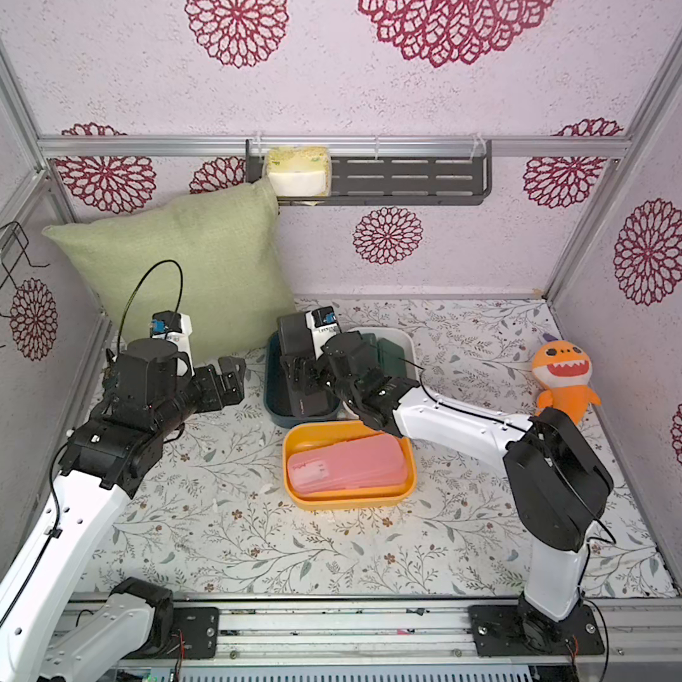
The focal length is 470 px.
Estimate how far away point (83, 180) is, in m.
1.019
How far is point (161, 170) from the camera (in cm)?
100.3
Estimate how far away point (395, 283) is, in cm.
126.4
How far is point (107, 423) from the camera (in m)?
0.522
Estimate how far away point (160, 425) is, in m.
0.552
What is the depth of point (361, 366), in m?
0.685
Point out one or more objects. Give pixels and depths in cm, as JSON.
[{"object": "yellow white sponge", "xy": [293, 170], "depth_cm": 92.1}]
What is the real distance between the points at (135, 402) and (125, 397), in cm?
1.2
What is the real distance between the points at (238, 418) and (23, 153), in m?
0.681
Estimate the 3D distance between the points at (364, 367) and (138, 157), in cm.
67.5
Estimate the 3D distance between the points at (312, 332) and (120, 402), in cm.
36.0
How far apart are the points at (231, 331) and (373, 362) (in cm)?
31.4
